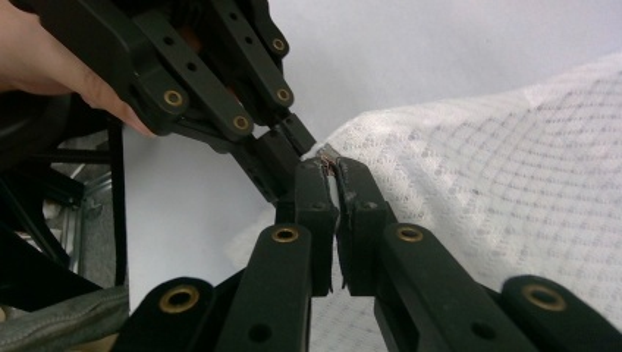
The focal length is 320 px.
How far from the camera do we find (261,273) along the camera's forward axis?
6.0 cm

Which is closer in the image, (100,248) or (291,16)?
(291,16)

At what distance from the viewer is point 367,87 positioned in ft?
0.674

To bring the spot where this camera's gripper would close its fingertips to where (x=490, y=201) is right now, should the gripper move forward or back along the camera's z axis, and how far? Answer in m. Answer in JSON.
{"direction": "forward", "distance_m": 0.026}

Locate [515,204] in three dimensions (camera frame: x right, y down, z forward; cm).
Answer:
(8.9, 1.2, 13.7)

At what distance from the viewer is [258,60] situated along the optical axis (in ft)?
0.414

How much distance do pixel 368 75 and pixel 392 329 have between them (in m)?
0.174

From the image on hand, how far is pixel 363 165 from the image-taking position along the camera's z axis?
101 millimetres

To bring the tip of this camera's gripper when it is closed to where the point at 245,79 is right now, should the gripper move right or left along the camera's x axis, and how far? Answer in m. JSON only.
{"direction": "left", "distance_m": 0.036}

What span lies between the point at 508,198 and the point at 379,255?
0.311ft

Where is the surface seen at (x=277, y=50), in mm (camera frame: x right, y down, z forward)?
(-13, -53, 134)

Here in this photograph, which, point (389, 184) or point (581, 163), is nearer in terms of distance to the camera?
point (389, 184)

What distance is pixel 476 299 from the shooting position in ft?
0.174

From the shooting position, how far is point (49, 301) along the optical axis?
0.304 m

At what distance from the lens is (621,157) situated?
0.436ft

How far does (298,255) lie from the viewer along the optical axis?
2.58 inches

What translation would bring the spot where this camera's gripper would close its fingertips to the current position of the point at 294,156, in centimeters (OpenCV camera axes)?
(-1.5, -1.6, 1.2)

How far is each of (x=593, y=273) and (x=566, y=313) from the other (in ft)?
0.307

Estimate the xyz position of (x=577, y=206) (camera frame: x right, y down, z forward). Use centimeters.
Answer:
(11.0, 1.2, 13.0)

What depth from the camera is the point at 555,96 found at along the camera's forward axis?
6.20 inches

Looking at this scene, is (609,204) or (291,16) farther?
(291,16)

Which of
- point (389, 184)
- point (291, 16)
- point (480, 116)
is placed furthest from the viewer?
point (291, 16)

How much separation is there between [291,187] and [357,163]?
0.031 m

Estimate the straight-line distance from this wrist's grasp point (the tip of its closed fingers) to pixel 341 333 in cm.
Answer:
6.5

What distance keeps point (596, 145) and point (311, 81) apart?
160mm

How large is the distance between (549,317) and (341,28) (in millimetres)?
233

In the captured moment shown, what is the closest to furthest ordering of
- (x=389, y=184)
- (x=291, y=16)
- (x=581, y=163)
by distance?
(x=389, y=184) → (x=581, y=163) → (x=291, y=16)
